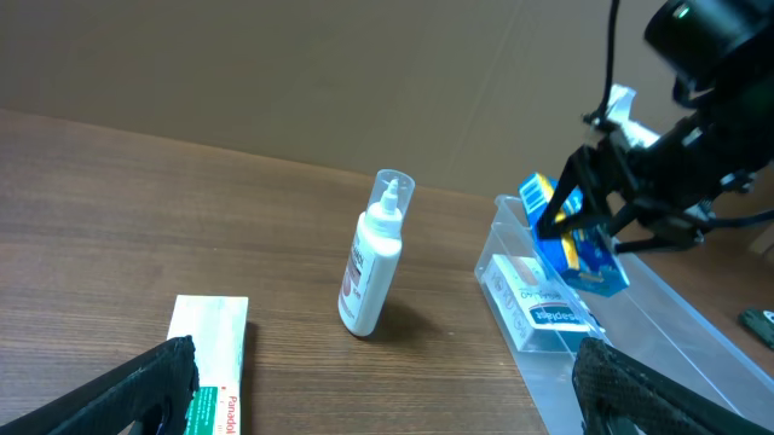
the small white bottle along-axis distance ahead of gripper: 17.9 cm
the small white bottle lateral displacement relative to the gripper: Left: 0.7 cm
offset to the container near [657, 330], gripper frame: Right: 24.5 cm / down: 17.5 cm / forward: 20.3 cm
